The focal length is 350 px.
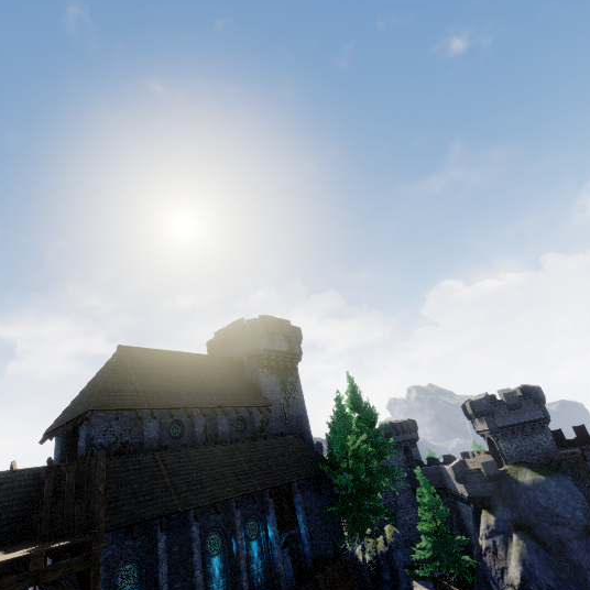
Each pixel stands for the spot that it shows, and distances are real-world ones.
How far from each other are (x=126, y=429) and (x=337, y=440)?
49.0ft

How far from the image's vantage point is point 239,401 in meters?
28.8

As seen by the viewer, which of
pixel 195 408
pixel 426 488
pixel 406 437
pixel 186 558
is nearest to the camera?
pixel 186 558

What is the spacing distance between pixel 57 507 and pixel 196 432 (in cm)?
1319

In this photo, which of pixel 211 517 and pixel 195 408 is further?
pixel 195 408

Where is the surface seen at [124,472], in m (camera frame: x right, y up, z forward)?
(-9.11, -9.69, 18.17)

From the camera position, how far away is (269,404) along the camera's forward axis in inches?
1222

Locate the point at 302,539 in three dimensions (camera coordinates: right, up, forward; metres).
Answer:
(0.40, -17.11, 24.02)

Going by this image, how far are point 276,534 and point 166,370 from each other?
539 inches

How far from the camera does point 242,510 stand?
2156 cm

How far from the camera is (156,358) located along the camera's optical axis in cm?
2754

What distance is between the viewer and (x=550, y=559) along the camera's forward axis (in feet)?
97.1

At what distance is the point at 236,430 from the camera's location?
27.5m

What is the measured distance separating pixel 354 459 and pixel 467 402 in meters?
22.3

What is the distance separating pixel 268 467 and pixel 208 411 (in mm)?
5957

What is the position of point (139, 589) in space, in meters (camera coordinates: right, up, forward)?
(-7.24, -13.78, 15.71)

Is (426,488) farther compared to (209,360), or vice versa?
(426,488)

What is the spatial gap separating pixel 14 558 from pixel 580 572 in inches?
1536

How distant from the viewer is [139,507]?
1697cm

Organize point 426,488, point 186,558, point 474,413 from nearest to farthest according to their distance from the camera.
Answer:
point 186,558
point 426,488
point 474,413

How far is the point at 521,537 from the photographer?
3114 centimetres

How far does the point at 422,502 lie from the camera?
36609 mm

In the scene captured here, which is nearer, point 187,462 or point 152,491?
point 152,491
